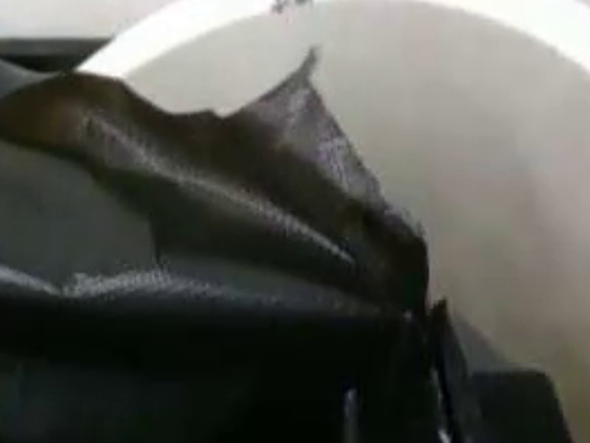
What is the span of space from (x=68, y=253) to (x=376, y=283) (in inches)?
2.11

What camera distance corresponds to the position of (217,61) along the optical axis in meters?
0.22

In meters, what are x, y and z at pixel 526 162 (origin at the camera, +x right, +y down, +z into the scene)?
(0.063, -0.012, 0.195)

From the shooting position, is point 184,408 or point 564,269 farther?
point 564,269

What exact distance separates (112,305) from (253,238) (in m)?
0.03

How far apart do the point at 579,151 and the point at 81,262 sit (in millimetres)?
119

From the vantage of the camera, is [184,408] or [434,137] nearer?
[184,408]

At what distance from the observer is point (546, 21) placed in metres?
0.18

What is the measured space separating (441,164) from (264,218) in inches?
3.92

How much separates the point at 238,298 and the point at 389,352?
2.7 centimetres

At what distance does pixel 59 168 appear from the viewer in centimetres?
13.9

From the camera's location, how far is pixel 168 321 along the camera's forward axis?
0.412 ft

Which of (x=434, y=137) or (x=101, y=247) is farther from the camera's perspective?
(x=434, y=137)

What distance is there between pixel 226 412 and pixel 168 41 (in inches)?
4.53

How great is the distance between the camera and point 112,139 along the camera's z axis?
14.1 cm

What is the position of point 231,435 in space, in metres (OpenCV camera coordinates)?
(-0.011, 0.029, 0.130)

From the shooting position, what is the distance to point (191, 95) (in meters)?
0.23

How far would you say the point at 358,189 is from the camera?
136mm

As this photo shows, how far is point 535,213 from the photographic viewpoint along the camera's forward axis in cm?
19.6

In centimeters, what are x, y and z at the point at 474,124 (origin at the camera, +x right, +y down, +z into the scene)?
(5.0, -2.0, 20.4)

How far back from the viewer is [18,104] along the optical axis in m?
0.15
